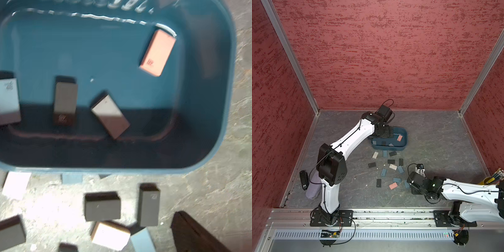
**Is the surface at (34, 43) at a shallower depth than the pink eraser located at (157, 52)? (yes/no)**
yes

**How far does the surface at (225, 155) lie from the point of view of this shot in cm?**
Looks like 33.4 centimetres.

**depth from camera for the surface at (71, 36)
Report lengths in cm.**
The surface at (71, 36) sits about 22.0 centimetres away.

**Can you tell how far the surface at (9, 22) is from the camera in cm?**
I'd say 19.0 centimetres.

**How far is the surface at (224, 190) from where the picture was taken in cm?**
The camera is 34.3 centimetres from the surface at (224, 190).

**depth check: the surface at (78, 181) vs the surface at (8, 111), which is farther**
I think the surface at (78, 181).

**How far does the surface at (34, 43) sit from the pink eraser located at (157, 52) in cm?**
roughly 14.2 centimetres

